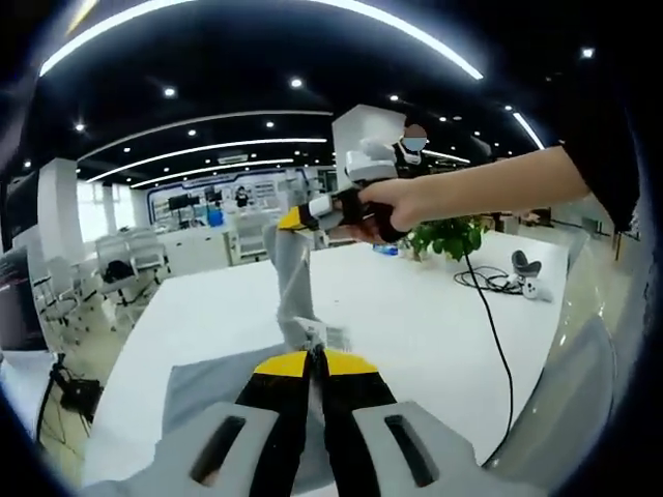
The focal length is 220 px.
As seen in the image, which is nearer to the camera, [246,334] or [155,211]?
[246,334]

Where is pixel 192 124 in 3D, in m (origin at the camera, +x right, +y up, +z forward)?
(-2.651, 2.541, 3.253)

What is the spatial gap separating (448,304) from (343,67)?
3292 mm

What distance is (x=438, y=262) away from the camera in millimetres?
935

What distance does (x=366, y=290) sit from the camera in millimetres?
743

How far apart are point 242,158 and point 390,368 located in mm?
6269

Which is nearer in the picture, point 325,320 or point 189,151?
point 325,320

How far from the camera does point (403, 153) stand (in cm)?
172.5

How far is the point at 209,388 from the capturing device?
328mm

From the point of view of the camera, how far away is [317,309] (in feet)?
2.105

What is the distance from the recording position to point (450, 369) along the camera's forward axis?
0.341 meters

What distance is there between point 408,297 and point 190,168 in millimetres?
6373

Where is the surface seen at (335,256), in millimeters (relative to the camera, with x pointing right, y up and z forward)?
(53, -22, 1162)

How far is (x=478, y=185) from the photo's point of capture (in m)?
0.184

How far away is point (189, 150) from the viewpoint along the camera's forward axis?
4155 mm

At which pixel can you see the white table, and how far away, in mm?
(414, 311), 577 mm

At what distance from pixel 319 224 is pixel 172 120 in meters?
4.288

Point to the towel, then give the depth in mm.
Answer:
(213, 385), 339 mm
